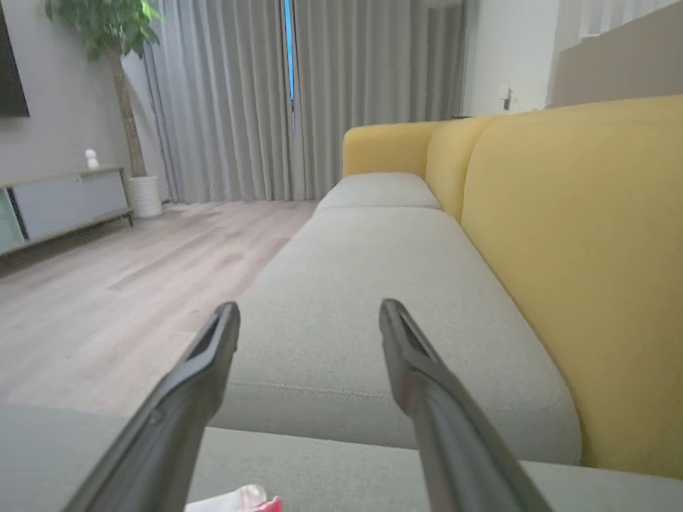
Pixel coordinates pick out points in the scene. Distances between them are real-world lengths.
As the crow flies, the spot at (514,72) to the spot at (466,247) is 4.5 ft.
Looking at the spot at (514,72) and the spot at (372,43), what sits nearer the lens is the spot at (514,72).
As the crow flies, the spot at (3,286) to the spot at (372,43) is 10.5 ft.
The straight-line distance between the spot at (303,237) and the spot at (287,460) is 2.6 ft.
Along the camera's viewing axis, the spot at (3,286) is 5.4 ft out.
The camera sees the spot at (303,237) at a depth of 3.5 ft.
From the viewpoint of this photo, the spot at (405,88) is 10.6 ft away.
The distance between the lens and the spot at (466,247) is 3.1 ft.
